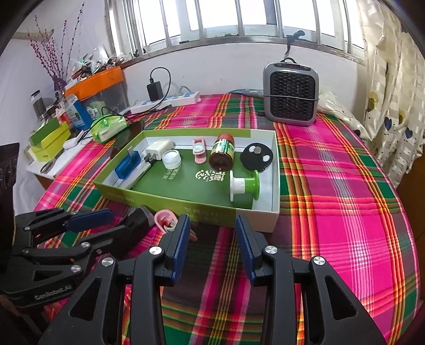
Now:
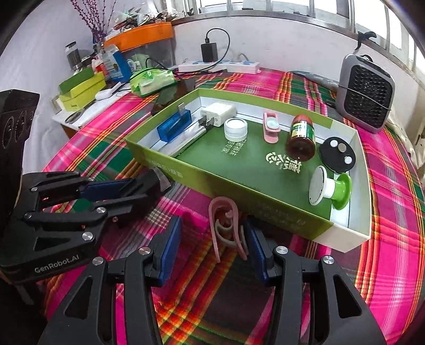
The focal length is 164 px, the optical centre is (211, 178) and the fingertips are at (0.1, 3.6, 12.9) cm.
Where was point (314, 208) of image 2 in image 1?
[234, 204]
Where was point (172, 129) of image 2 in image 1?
[126, 168]
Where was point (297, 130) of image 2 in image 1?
[215, 148]
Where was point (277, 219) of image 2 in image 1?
[205, 218]
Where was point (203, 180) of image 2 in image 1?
[150, 201]
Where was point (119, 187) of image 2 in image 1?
[97, 216]
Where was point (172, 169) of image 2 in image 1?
[127, 198]
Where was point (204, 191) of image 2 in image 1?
[151, 209]
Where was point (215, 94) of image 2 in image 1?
[157, 133]
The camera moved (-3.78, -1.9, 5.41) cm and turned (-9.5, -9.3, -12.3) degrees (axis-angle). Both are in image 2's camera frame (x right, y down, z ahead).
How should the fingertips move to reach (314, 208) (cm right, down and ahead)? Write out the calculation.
Match in image 1: (234, 204)
Lens distortion: too large to triangulate
Estimated depth ≈ 12.2 cm
Right of the camera ≈ 9.0 cm
Down from the camera ≈ 2.7 cm
From the fingertips = (right, down, depth) - fingertips = (9.0, 2.7, 12.2) - (0.1, 3.6, 12.9) = (8.9, -0.9, -0.7) cm
If I closed now, would that point be between the fingertips? no
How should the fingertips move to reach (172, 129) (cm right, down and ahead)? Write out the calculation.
Match in image 1: (126, 168)
Lens distortion: too large to triangulate
Estimated depth ≈ 19.2 cm
Right of the camera ≈ -4.8 cm
Down from the camera ≈ -6.1 cm
From the fingertips = (right, down, depth) - fingertips = (-4.8, -6.1, 19.2) - (0.1, 3.6, 12.9) = (-4.9, -9.7, 6.3) cm
If I closed now, would that point be between the fingertips? no
